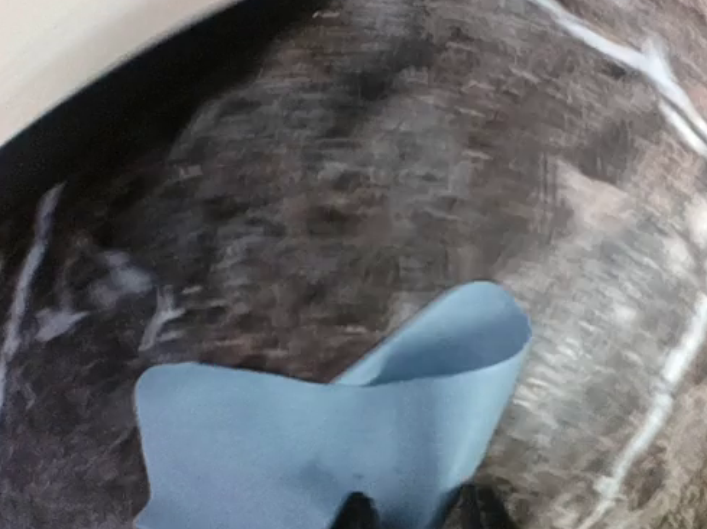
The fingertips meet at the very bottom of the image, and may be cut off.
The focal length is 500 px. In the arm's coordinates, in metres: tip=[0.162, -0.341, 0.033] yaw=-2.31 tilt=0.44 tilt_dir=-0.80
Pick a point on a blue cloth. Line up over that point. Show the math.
Blue cloth: at (256, 454)
Going straight down, the gripper lands at: (419, 471)
Offset right in the picture ≈ -0.039 m
Offset up in the picture ≈ 0.005 m
Picture right, in the arm's axes = (cos(yaw), sin(yaw)) = (cos(-2.31), sin(-2.31)) = (-0.674, -0.739)
Picture up, in the arm's axes = (-sin(yaw), cos(yaw)) = (0.739, -0.674)
Move = offset right · picture right + offset up · picture up = -0.039 · (-0.674, -0.739) + 0.005 · (0.739, -0.674) = (0.030, 0.025) m
Goal = tip + move = (0.162, -0.341) + (0.030, 0.025) = (0.192, -0.316) m
Length of the move = √(0.030² + 0.025²) = 0.039 m
Lined up before moving (within 0.02 m)? 0.039 ≥ 0.02, so no
